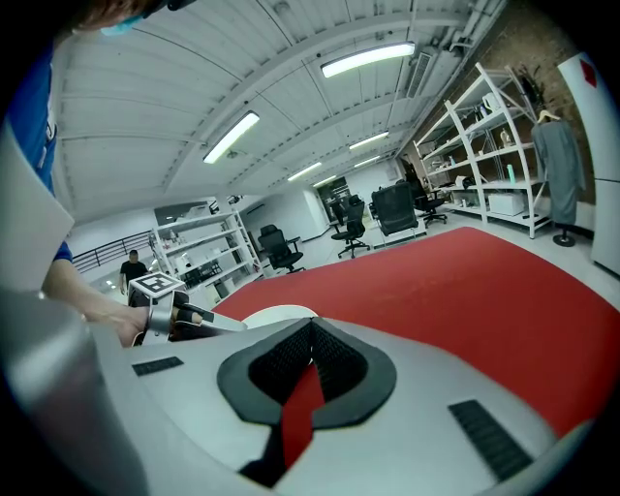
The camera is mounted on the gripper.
Seen from the camera, which is farther off, point 233,188 or point 283,120?
(A) point 233,188
(B) point 283,120
(A) point 233,188
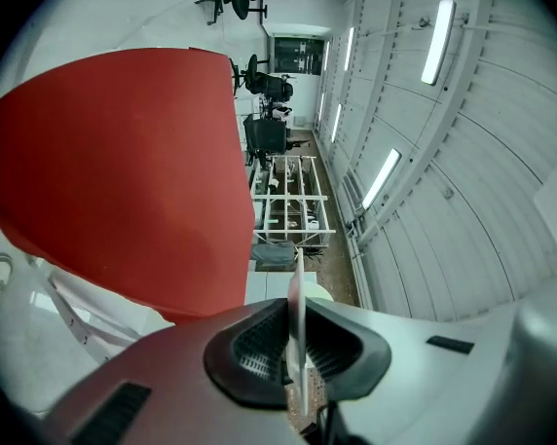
Seen from the camera, which is farther off, point 366,150 or point 396,175?
(A) point 366,150
(B) point 396,175
(A) point 366,150
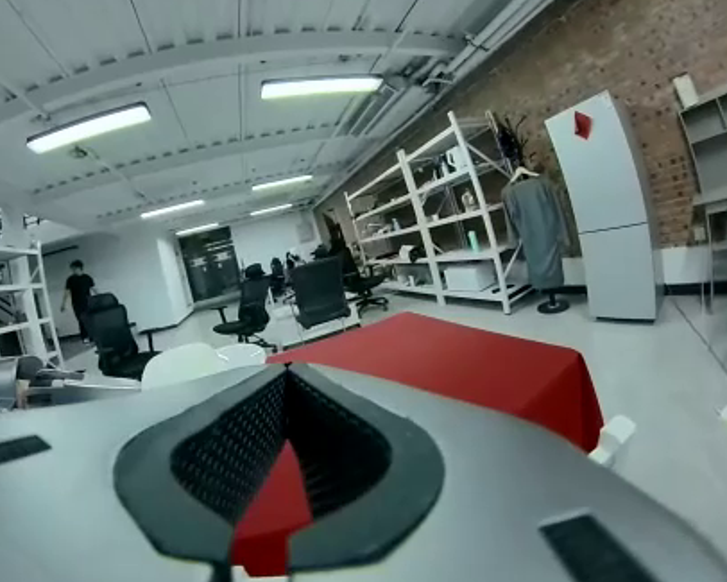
Seen from the camera, which is farther off, point 287,201 or point 298,25?
(A) point 287,201
(B) point 298,25
(A) point 287,201
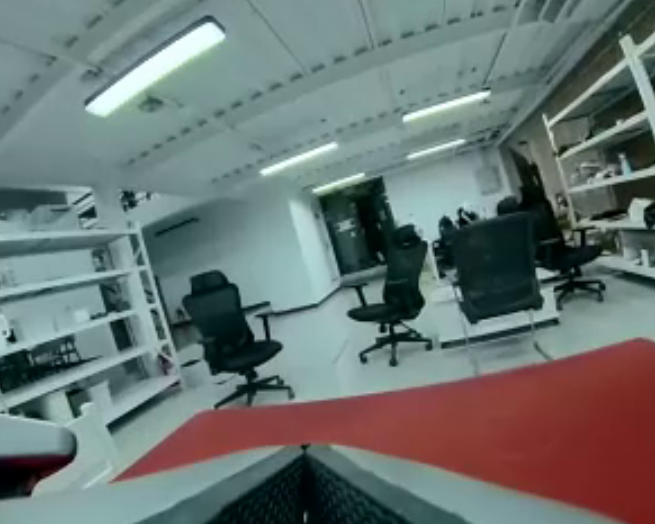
Seen from the camera, which is farther off, point 422,199 or point 158,131?
(A) point 422,199
(B) point 158,131
(A) point 422,199
